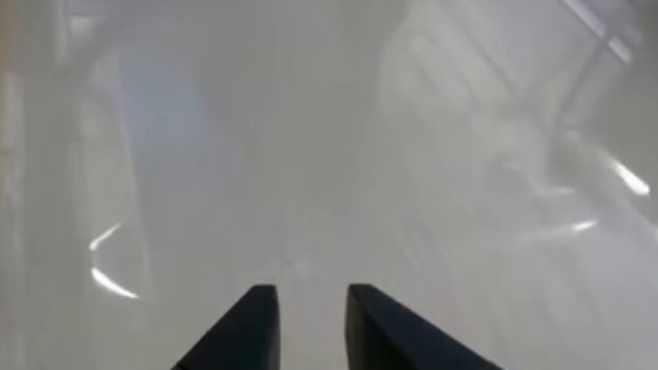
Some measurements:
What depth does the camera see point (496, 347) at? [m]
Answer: 0.269 meters, roughly.
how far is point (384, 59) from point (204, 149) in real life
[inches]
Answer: I get 5.6 inches.
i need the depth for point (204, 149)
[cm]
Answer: Roughly 32.0 centimeters.
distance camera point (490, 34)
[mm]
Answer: 450 millimeters.
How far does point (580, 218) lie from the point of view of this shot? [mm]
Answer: Close to 335 millimeters.
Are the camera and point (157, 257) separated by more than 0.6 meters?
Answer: no
